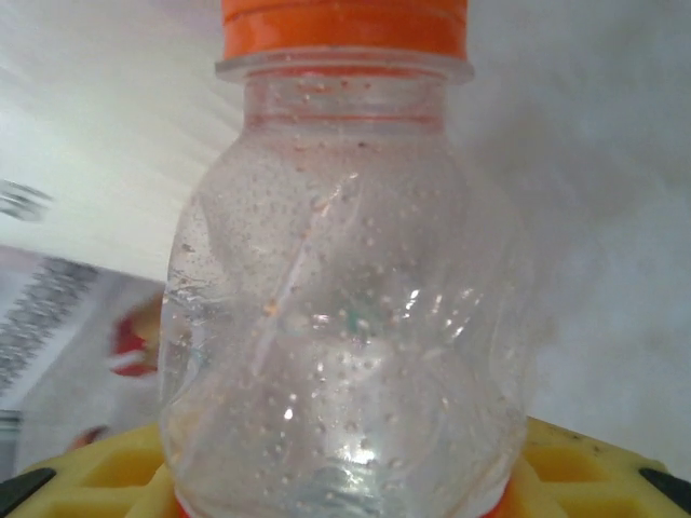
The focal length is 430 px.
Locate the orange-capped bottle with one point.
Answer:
[346,303]

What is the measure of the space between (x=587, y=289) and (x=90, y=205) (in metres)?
0.255

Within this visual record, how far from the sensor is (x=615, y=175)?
0.812 ft

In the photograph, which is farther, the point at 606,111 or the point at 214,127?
the point at 606,111

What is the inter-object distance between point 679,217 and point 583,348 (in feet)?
0.277

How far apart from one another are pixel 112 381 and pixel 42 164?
505 mm

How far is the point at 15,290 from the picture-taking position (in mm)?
607

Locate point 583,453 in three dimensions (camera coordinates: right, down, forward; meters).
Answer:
(0.038, 0.030, 0.067)

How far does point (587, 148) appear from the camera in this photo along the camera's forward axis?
10.36 inches

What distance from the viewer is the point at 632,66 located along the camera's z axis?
262 mm

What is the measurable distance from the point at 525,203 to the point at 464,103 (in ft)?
0.358

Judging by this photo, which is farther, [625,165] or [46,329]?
[46,329]

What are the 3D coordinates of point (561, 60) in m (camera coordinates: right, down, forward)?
(0.151, -0.142, 0.294)

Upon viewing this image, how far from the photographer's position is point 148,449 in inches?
2.74

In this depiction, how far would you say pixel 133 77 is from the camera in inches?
5.50

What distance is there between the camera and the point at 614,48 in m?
0.272

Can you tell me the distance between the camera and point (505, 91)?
1.036 ft

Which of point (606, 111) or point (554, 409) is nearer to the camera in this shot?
point (554, 409)
